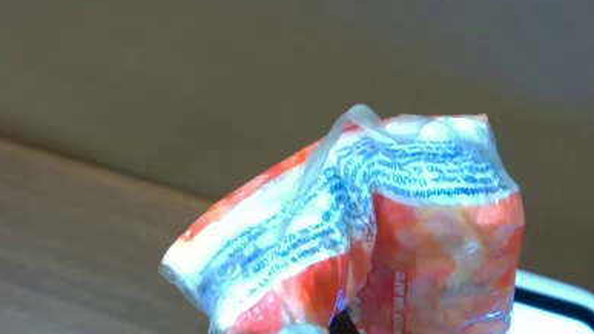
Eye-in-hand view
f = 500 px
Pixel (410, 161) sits 9.1 centimeters from the camera.
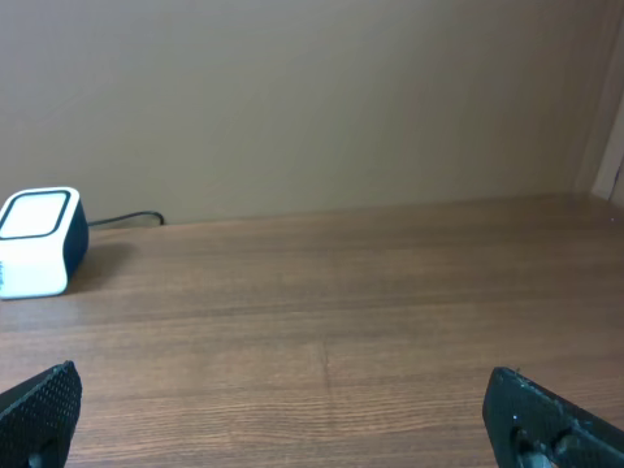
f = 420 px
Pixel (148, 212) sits 60.7 centimeters from the camera.
